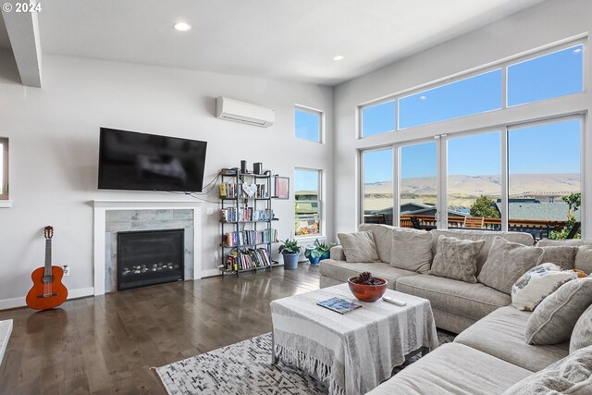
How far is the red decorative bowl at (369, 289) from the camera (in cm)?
229.9
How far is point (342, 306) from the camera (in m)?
2.246
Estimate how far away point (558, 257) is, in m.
2.604
